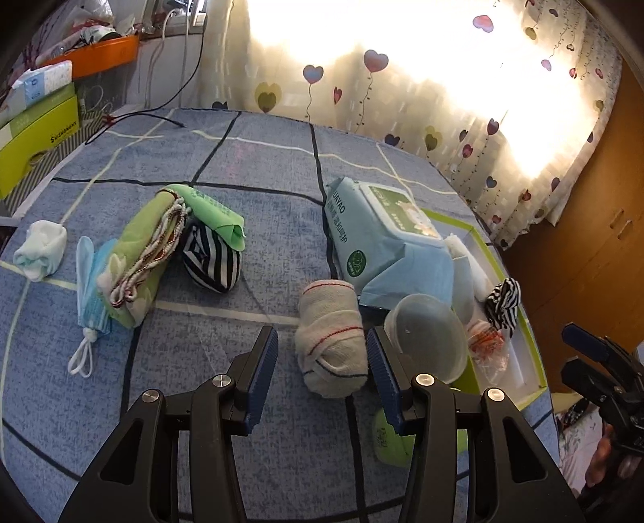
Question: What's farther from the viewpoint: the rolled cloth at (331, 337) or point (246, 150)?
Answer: Point (246, 150).

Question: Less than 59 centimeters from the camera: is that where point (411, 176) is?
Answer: Yes.

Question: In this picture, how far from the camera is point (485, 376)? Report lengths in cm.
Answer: 19.2 centimeters.

